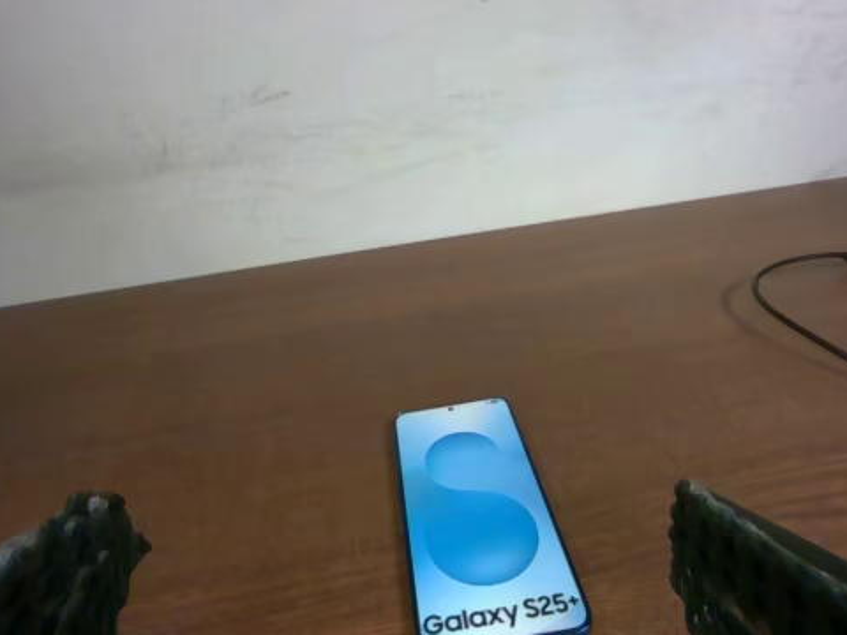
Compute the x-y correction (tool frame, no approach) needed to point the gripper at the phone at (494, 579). 0.042 metres right, 0.156 metres down
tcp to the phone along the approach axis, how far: ~0.117 metres
